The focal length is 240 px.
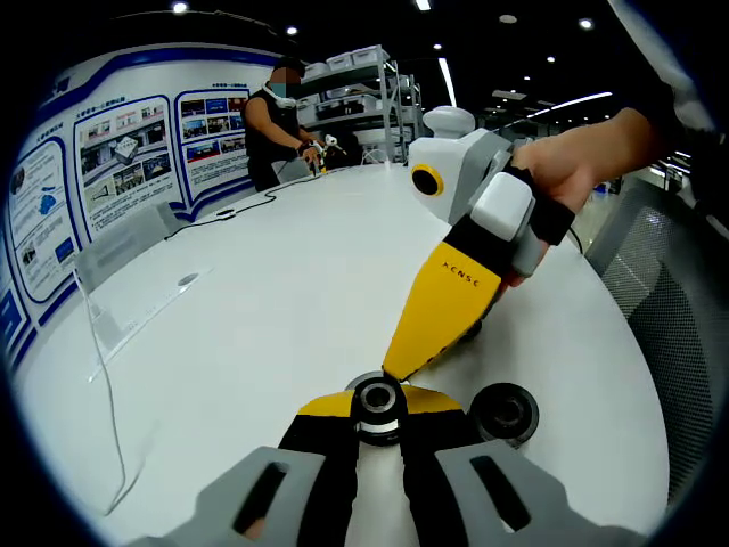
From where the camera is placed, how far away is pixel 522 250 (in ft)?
0.340

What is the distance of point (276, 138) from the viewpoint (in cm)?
108.7

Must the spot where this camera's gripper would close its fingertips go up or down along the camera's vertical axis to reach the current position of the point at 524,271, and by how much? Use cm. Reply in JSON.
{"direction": "up", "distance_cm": 6.2}

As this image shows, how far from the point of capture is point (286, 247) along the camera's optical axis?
0.370 m

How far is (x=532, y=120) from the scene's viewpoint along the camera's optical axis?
14.989 feet

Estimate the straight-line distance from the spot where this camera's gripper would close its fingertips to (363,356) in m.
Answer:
0.058

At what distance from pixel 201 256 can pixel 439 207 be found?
45.9cm

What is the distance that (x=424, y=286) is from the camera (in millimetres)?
95

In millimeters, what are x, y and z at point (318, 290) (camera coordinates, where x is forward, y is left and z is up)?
(255, 59, -12)

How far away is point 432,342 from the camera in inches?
3.53

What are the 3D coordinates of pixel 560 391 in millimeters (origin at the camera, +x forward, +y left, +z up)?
(115, -129, -77)

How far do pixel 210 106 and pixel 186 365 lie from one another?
254.6 centimetres

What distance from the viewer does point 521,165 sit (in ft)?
0.391

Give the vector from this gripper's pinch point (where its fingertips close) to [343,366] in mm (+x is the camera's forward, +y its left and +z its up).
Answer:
(50, 25, -4)

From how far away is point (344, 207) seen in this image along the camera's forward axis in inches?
20.95

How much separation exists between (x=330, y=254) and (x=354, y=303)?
121mm

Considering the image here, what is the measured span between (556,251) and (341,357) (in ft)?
1.071

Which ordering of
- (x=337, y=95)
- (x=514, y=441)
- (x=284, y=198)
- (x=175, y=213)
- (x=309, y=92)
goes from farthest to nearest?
(x=337, y=95) → (x=309, y=92) → (x=175, y=213) → (x=284, y=198) → (x=514, y=441)

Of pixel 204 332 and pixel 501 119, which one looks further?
pixel 501 119

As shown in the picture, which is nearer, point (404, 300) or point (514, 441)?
point (514, 441)

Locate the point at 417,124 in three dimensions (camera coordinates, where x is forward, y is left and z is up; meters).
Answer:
(3.022, -0.660, 2.302)

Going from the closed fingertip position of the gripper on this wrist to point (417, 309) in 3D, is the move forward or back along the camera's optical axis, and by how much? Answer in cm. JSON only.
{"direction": "back", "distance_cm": 2.2}

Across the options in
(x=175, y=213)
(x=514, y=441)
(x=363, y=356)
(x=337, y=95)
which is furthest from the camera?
(x=337, y=95)

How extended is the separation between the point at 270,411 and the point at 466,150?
214 mm

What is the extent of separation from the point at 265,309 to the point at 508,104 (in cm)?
753.9

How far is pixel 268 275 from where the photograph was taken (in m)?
0.297

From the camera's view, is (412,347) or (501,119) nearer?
(412,347)
